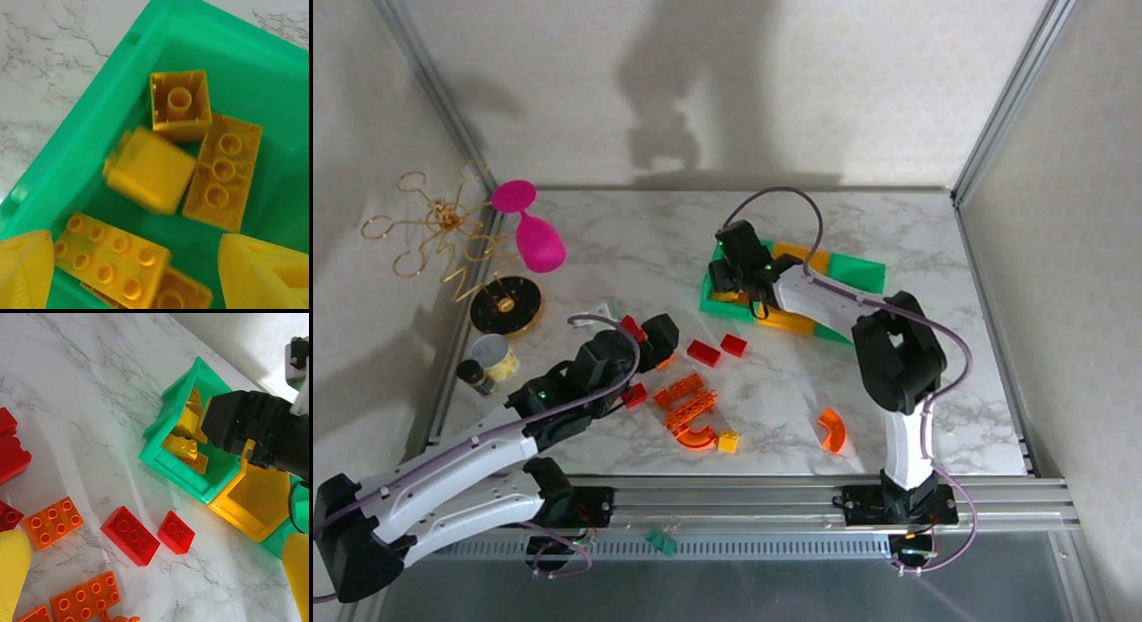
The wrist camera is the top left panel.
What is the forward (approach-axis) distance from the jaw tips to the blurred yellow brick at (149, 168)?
Around 6.9 centimeters.

